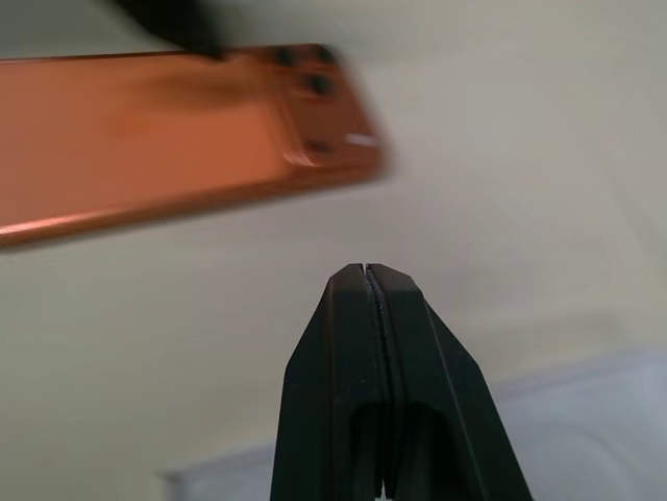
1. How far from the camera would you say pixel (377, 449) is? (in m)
0.061 meters
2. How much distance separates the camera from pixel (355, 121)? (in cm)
21.7 centimeters
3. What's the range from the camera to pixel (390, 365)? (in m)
0.063 meters
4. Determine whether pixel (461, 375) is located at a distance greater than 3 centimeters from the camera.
yes
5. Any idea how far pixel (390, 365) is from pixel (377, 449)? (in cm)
1.2 centimeters
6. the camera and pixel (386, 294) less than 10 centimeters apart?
yes
